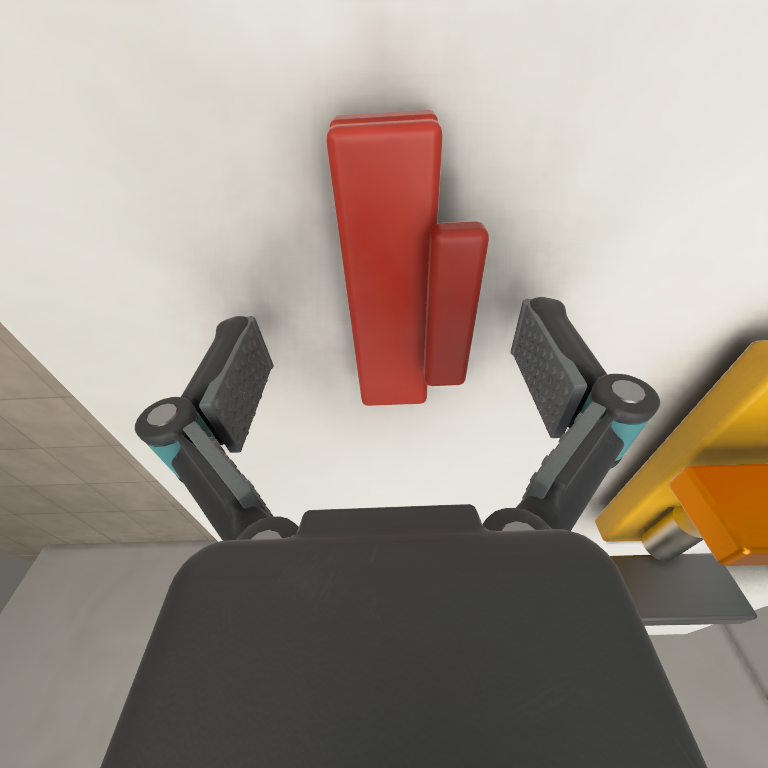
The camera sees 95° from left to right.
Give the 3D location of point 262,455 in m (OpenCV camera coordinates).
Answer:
(-0.078, 0.046, 0.224)

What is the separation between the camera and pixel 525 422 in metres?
0.202

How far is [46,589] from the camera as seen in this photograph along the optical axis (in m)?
2.031

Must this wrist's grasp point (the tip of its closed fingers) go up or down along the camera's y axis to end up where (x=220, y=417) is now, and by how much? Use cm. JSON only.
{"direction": "down", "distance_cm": 2.9}

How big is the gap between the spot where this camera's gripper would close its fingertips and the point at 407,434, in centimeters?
9.0

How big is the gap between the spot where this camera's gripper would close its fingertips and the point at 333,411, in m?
0.075

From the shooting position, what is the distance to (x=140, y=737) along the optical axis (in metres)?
0.041

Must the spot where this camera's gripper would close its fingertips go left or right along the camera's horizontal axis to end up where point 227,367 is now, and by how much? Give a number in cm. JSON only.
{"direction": "left", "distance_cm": 5.0}

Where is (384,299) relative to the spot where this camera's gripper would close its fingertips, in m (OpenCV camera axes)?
(-0.002, -0.009, -0.015)

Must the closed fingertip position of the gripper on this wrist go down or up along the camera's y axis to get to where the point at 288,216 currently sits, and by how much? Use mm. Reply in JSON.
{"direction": "up", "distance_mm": 38}

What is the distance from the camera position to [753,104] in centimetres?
10.0

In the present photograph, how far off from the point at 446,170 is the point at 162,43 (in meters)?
0.082

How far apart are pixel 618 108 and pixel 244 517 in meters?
0.149

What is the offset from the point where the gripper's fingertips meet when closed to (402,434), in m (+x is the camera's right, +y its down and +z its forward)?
(0.009, 0.050, 0.074)

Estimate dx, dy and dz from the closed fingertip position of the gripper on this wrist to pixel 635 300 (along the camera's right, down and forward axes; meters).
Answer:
(0.103, -0.015, 0.010)

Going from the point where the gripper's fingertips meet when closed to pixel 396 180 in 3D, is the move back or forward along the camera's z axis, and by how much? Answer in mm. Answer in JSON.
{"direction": "back", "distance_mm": 41}

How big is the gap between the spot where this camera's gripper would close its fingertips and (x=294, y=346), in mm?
50

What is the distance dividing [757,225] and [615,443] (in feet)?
0.357

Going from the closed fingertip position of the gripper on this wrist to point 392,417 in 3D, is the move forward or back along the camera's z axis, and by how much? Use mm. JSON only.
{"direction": "forward", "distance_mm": 63}

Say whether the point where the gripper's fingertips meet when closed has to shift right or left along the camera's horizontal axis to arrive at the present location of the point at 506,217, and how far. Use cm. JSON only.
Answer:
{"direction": "right", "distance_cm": 4.1}
